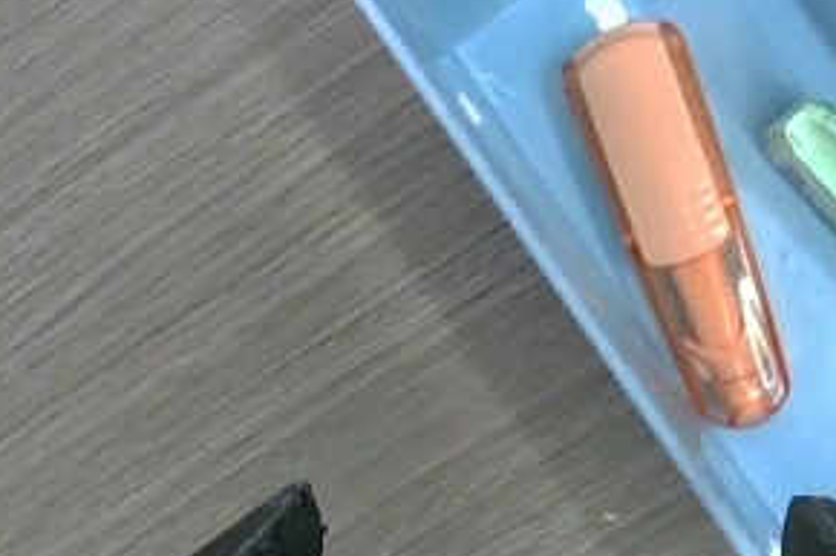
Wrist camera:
Taking its longest dimension, the orange marker at column 632, row 87 measures about 3 inches.
Edge to edge, the orange marker at column 632, row 87 spans 1 inch.
